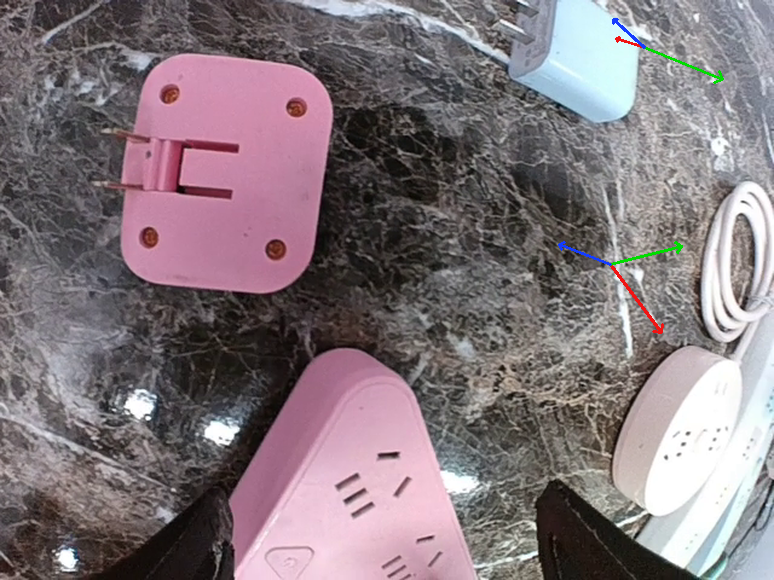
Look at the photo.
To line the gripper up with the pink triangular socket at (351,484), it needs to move 10 mm left.
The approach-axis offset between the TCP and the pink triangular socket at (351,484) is 15 mm.
